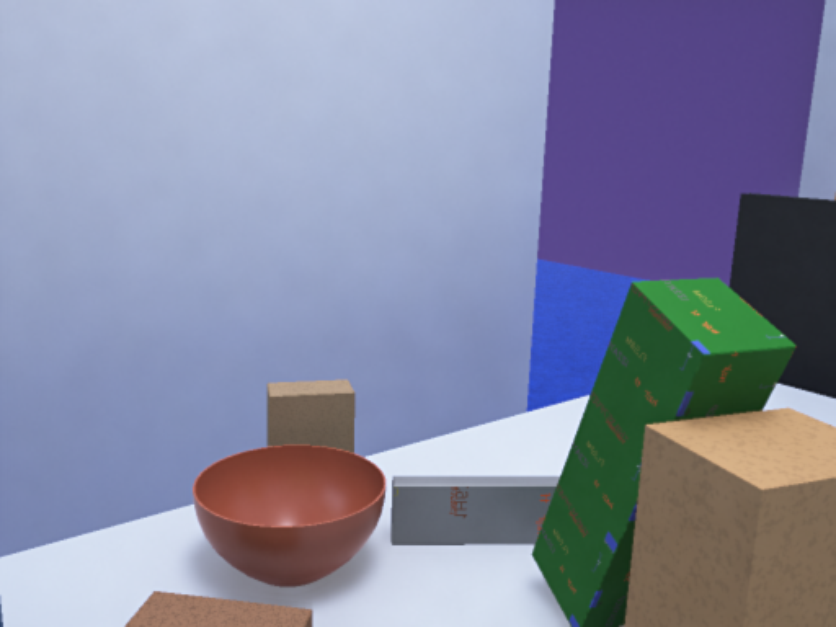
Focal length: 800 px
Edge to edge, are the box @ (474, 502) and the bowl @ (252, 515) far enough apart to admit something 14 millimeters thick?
No

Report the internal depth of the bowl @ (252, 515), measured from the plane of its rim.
46 millimeters

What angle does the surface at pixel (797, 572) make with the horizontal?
90°

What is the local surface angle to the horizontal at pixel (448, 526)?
90°

